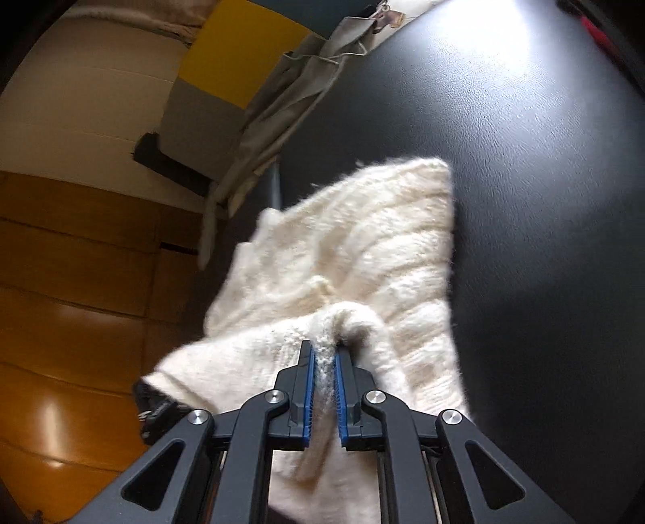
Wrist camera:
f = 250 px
[request] Point column 176, row 294 vs point column 478, row 118: how much deeper into the scene is the first?
[reply] about 105.5 cm
[request] What distance separates point column 413, row 308 from the camera?
[reply] about 12.0 cm
[request] Camera-to-point column 158, row 281 range?
[reply] about 112.7 cm
[request] From where this photo was taken, how far away is point column 118, row 194?
[reply] about 111.6 cm
[request] the depth at point column 475, row 351?
[reply] about 10.3 cm
[request] How far into the scene is point column 310, row 69, counting from the camera?
[reply] about 51.3 cm
